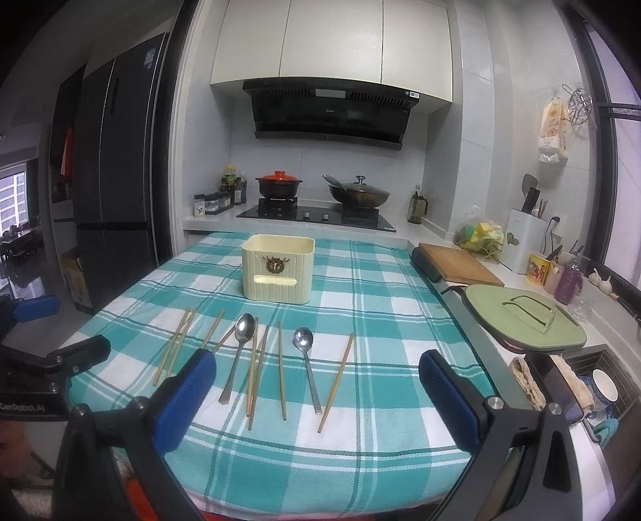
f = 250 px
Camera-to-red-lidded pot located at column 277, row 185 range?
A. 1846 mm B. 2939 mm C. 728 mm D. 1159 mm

D

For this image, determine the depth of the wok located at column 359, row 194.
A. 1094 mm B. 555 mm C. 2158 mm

A

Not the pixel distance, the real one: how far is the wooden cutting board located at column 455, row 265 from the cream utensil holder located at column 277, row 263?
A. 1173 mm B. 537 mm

B

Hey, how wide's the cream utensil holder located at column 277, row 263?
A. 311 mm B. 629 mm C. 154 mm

C

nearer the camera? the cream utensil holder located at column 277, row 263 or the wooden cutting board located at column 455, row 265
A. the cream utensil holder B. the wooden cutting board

A

